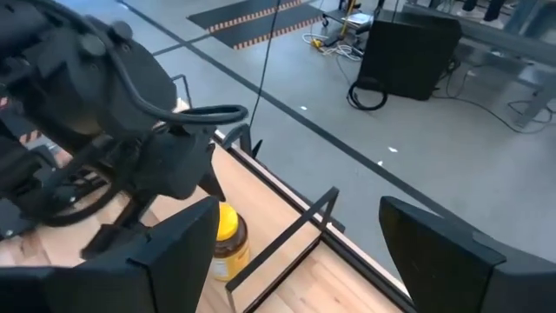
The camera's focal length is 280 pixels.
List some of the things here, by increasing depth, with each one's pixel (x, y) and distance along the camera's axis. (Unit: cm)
1. brown jar with yellow lid: [231, 255]; 38.0 cm
2. black metal wire frame: [353, 258]; 51.2 cm
3. black metal wire frame: [241, 132]; 70.4 cm
4. black box: [407, 54]; 205.5 cm
5. black coiled cable: [352, 98]; 224.6 cm
6. white cable: [347, 51]; 283.2 cm
7. black striped floor mat: [243, 24]; 321.6 cm

